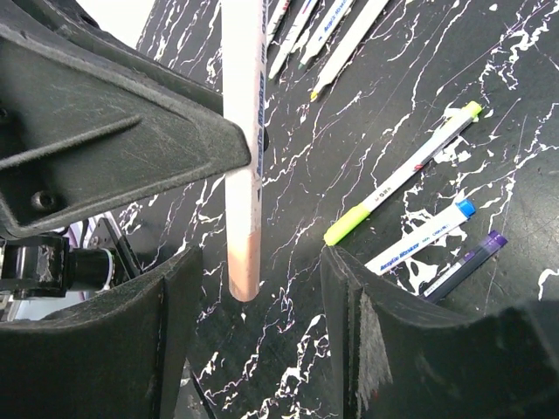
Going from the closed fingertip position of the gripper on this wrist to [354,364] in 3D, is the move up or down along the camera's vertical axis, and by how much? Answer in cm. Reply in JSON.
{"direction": "down", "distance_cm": 2.5}

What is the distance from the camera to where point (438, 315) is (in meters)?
0.070

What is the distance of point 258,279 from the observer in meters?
0.135

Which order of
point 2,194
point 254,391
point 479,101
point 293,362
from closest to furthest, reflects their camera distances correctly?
point 2,194, point 479,101, point 293,362, point 254,391

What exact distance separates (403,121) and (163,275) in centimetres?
21.8

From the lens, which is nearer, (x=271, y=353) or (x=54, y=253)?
(x=271, y=353)

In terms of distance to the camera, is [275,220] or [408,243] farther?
[275,220]

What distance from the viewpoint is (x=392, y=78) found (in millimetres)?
270

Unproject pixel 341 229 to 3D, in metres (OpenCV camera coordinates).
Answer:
(0.047, 0.013, 0.266)

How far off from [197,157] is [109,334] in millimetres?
58

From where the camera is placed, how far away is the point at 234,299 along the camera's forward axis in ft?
1.124

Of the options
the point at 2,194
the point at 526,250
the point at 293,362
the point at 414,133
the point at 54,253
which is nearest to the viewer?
the point at 2,194

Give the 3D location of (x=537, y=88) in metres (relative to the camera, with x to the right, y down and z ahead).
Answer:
(0.156, -0.075, 0.206)

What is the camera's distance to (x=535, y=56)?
20.9 centimetres

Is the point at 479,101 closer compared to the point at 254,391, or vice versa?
the point at 479,101

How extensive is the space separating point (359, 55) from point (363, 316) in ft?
0.881

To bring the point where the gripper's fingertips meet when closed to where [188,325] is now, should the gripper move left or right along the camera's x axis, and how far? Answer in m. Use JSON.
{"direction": "left", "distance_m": 0.025}

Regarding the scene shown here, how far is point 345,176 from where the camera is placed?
0.283 m

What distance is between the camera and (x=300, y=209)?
30.7 centimetres

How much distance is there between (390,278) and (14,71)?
0.232m

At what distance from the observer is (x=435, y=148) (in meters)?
0.232

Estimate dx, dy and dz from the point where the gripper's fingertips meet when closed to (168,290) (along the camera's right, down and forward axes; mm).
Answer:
(-24, 5, -51)

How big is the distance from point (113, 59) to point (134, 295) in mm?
83

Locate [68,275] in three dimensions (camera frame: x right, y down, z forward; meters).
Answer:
(-0.278, 0.082, 0.448)

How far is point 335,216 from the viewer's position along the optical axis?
0.283 m

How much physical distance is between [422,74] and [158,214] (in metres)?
0.355

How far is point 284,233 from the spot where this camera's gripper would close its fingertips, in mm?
166
